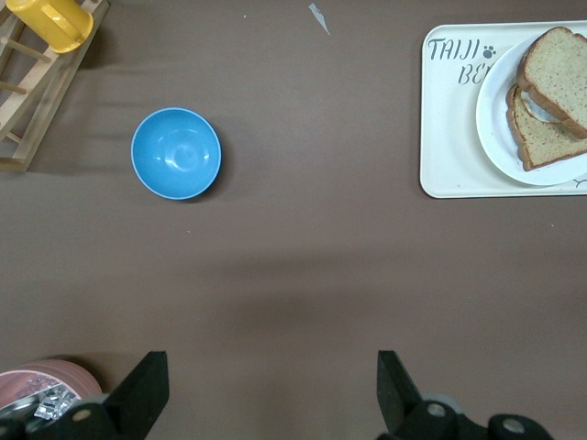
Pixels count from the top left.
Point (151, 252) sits 60.1 cm from the camera.
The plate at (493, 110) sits 55.7 cm from the camera.
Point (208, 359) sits 62.5 cm from the camera.
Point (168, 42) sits 55.6 cm from the camera.
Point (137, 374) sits 12.8 cm from the camera.
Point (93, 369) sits 63.1 cm from the camera.
